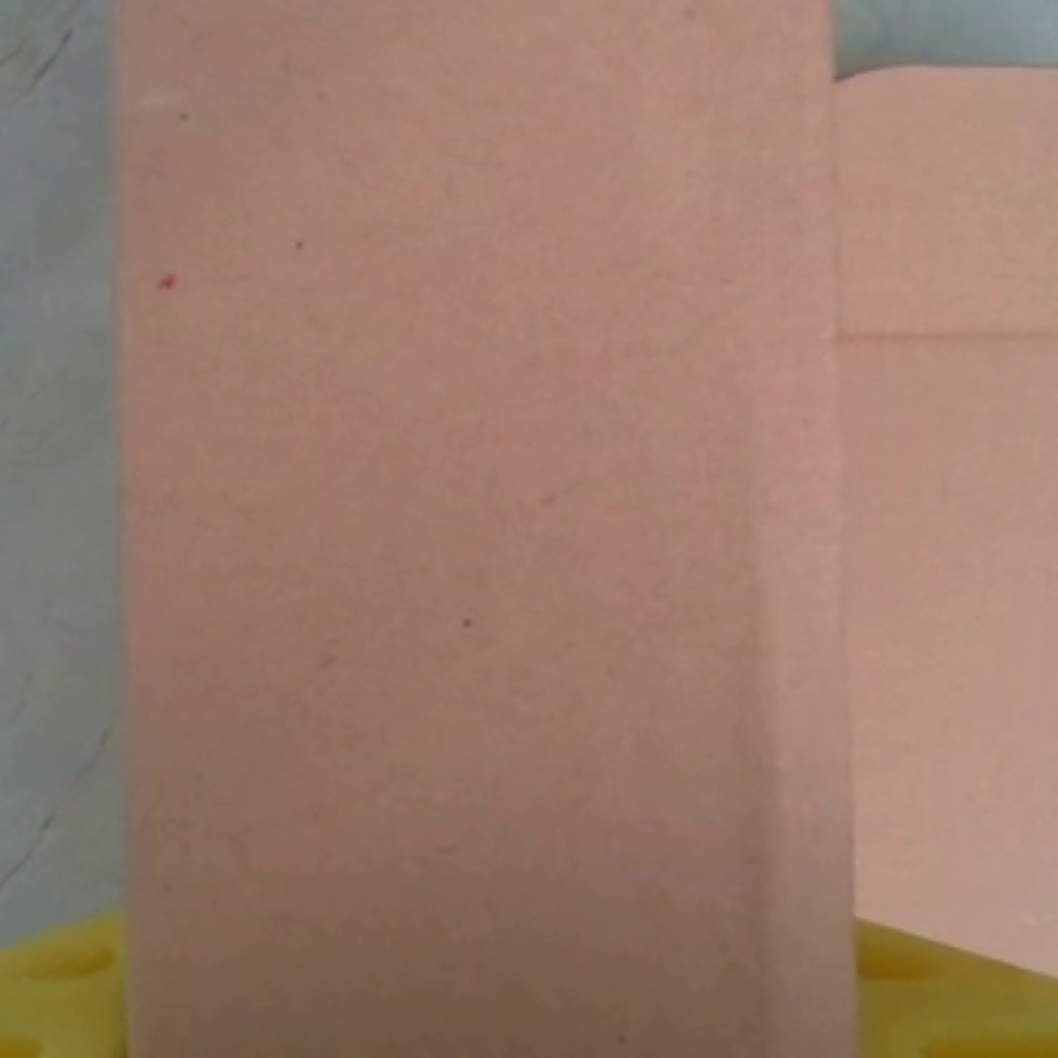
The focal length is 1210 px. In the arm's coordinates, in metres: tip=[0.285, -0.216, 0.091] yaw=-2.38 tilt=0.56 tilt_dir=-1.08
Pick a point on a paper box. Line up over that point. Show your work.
Paper box: pixel (487, 567)
Where the gripper would land: (478, 965)
Gap right in the image ≈ -0.005 m
Gap up in the image ≈ 0.030 m
Image right, in the arm's axes = (cos(yaw), sin(yaw)) = (cos(-2.38), sin(-2.38)) = (-0.724, -0.690)
Image up, in the arm's axes = (-sin(yaw), cos(yaw)) = (0.690, -0.724)
Move = gap right × image right + gap up × image up = -0.005 × (-0.724, -0.690) + 0.030 × (0.690, -0.724) = (0.024, -0.018) m
Target = tip + move = (0.285, -0.216) + (0.024, -0.018) = (0.309, -0.234) m
Distance to move = √(0.024² + (-0.018)²) = 0.030 m
Lined up before moving (within 0.02 m)? 0.030 ≥ 0.02, so no
